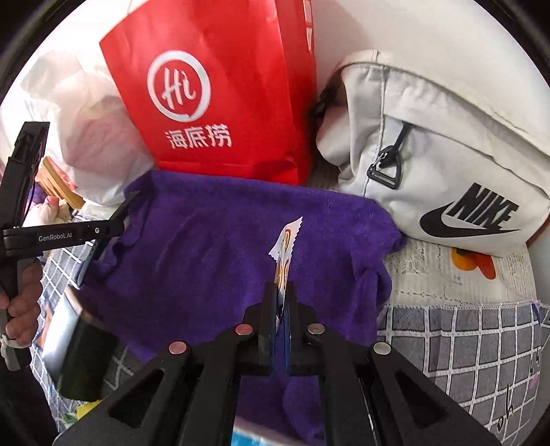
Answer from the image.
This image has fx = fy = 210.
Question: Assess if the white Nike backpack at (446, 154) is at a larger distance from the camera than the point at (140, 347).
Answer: No.

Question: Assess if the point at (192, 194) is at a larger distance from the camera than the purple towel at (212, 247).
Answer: Yes.

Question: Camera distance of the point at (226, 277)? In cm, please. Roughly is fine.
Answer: 20cm or so.

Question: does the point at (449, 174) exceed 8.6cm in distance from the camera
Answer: Yes.

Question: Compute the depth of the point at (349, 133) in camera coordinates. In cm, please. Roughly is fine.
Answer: Close to 18cm.

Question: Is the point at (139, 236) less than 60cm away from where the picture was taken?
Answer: Yes.

